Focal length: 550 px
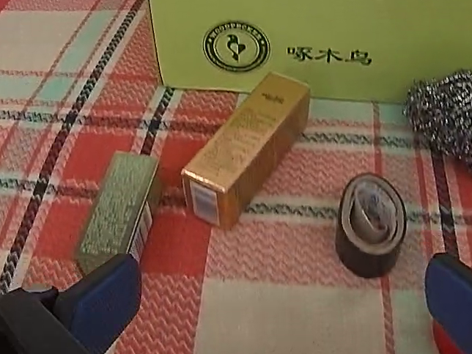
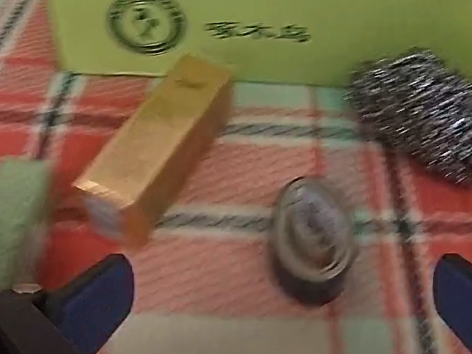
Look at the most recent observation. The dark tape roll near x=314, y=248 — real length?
Roughly 48 mm.

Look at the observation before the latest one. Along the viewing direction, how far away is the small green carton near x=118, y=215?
Roughly 227 mm.

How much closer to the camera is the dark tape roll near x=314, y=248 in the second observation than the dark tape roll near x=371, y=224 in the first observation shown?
46 mm.

